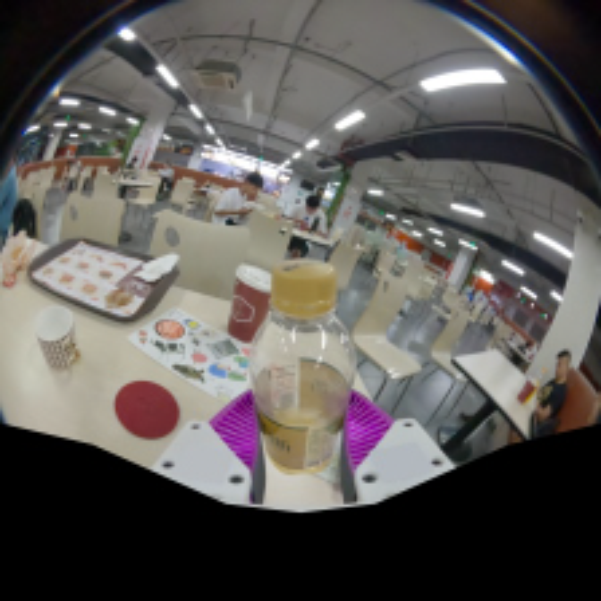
Q1. depth check: the bottle at <304, 363> vs the point at <148, 409>, which is farther
A1. The point at <148, 409>.

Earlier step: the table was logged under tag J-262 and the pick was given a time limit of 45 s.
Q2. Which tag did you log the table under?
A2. The table was logged under tag J-262.

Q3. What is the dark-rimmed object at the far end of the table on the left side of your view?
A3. It is a serving tray with a printed paper liner on it.

Q4. What is the distance between the surface at <285, 186> and the red cup at <250, 304>, measured point to point? Answer in cm.
A4. 810.3 cm.

Q5. Determine whether the point at <162, 376> or the red cup at <250, 304> is closer to the camera.
A5. The point at <162, 376>.

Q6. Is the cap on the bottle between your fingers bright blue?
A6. No, it's yellowish-gold.

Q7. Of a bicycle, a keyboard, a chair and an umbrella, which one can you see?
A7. Chair

